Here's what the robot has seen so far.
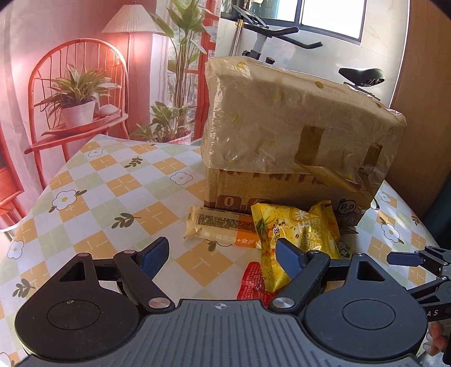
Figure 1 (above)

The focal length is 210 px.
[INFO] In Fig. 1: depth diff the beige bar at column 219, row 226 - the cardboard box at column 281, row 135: 4.7 cm
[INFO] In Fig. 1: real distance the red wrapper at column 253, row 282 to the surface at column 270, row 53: 150.5 cm
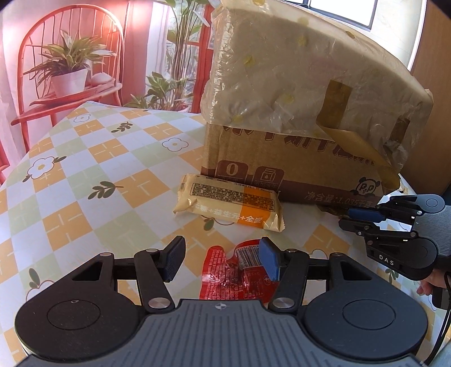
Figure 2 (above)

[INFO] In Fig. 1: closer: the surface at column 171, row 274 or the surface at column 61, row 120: the surface at column 171, row 274
